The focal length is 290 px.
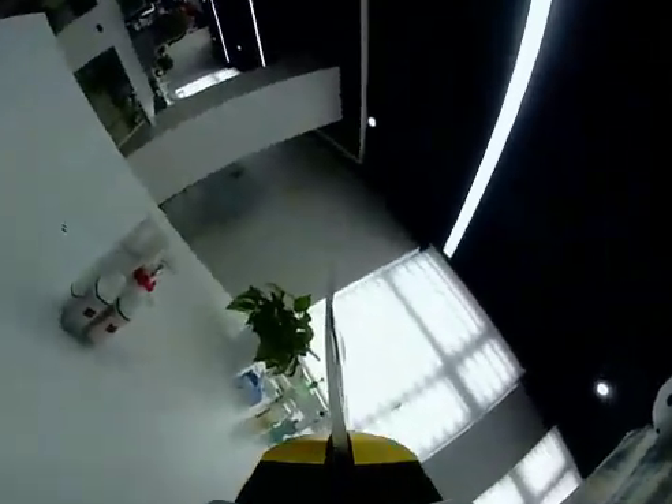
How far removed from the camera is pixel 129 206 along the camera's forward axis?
0.677 meters

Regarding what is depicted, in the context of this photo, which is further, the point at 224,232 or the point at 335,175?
the point at 335,175

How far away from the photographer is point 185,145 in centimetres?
228.6

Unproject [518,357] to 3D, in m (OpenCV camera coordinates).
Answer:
(1.872, 0.990, 2.367)

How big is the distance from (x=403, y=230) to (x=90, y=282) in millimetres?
3011

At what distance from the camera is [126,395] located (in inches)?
11.67

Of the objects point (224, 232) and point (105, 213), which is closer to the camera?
point (105, 213)

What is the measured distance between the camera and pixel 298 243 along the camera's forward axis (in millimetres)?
2947

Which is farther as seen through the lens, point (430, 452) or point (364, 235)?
point (364, 235)

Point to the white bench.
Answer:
(8, 404)

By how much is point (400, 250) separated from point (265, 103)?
2.004 metres

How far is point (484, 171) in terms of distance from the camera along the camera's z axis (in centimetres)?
173.1

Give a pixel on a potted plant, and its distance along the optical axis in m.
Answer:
(275, 323), 1.054 m

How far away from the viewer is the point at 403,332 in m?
2.528

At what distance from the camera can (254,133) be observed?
103.28 inches

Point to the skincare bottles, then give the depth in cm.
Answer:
(104,302), 26.2 cm

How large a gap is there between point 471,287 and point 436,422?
4.643 feet

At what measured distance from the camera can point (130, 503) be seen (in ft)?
0.526

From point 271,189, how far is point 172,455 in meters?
3.242

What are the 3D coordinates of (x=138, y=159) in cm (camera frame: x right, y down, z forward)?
(-175.6, -92.4, 207.6)
